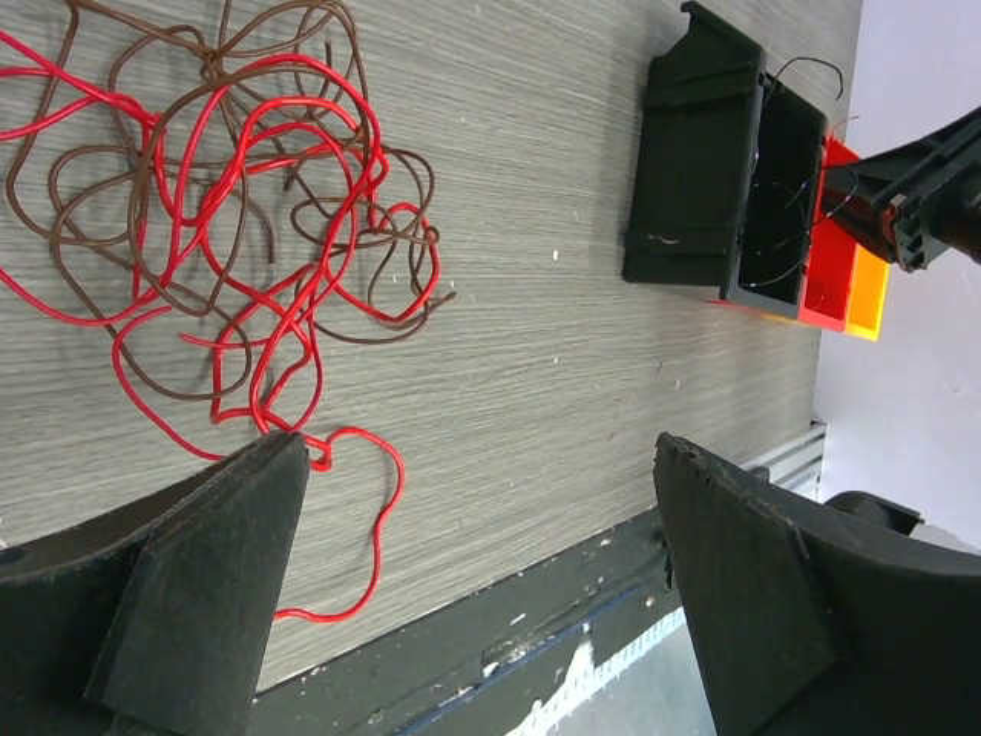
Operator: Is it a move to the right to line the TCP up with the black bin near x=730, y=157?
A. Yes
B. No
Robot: A
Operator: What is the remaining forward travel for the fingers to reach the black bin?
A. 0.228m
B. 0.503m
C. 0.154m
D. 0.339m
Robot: A
